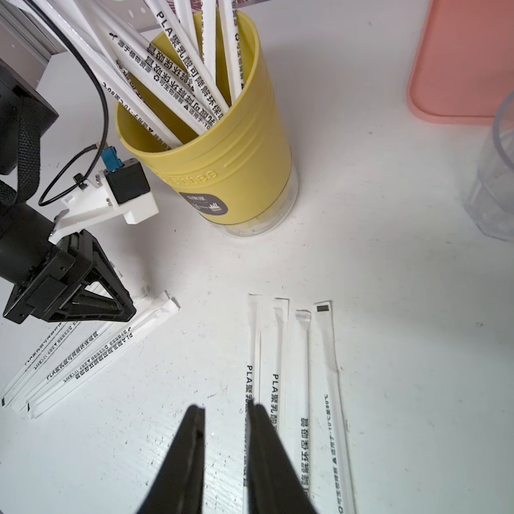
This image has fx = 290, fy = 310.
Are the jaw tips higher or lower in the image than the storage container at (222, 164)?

lower

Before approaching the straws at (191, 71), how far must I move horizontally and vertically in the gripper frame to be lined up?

left: 2.5 cm / up: 10.6 cm

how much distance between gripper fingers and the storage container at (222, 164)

15.1 cm

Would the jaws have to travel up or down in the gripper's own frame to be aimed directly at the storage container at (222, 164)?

up

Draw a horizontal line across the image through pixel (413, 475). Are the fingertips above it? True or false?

true

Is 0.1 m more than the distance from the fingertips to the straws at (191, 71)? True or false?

false

